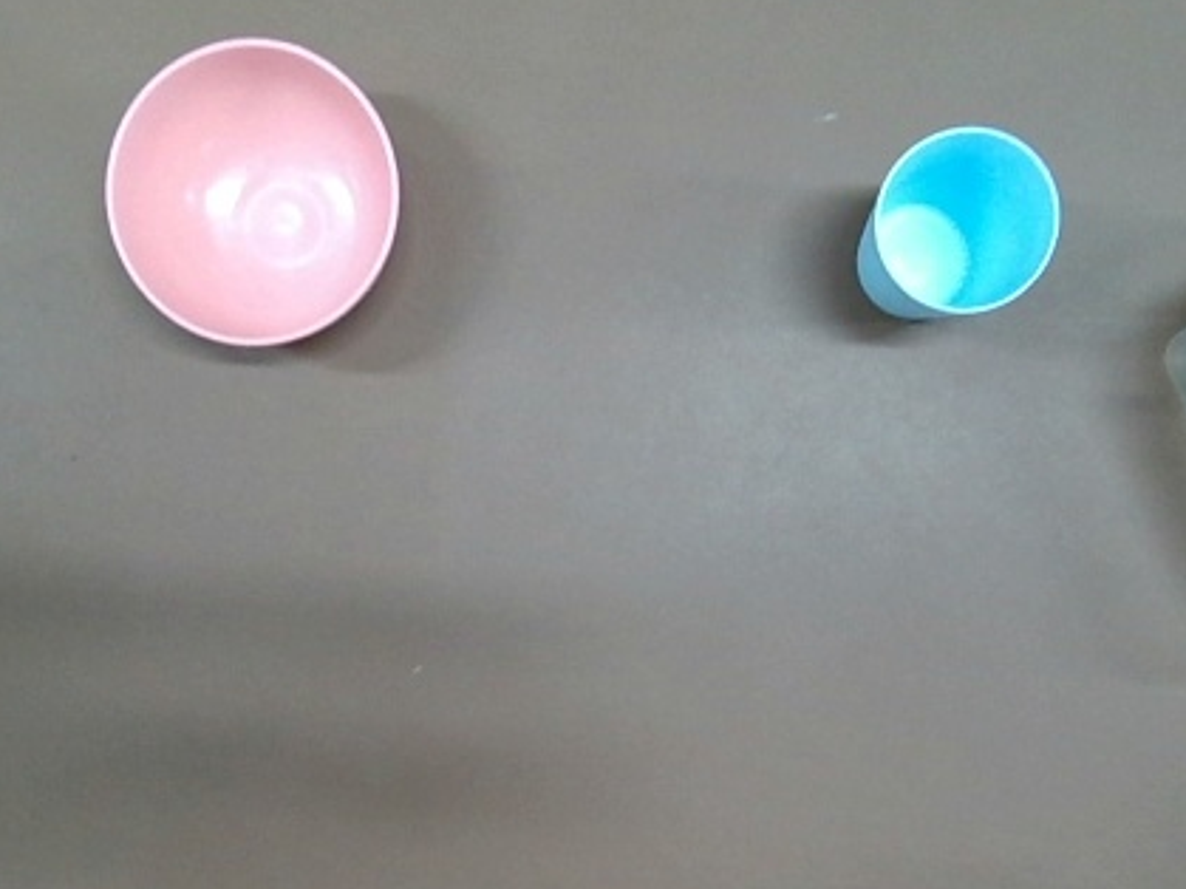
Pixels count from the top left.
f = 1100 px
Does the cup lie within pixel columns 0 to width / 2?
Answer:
no
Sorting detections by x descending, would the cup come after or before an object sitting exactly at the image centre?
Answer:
before
